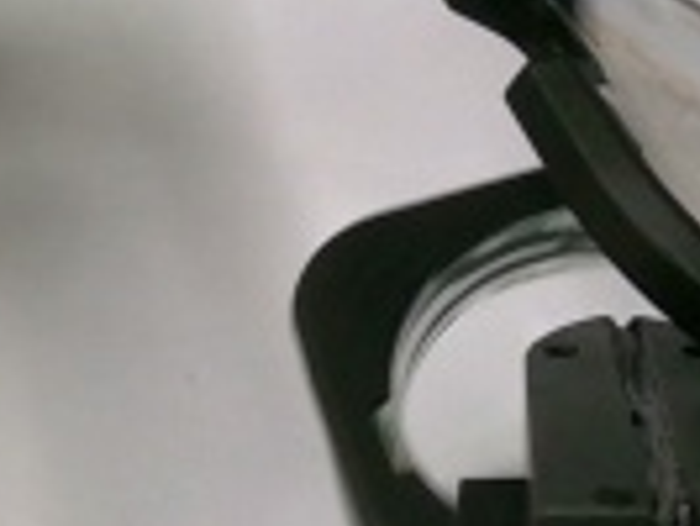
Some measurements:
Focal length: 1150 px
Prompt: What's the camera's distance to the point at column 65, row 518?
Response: 23.4 centimetres

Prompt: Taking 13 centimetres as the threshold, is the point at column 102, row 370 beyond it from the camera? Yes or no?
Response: Yes

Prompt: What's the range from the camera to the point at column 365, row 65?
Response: 31.5 centimetres

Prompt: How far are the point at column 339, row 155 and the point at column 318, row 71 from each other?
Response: 3.3 centimetres

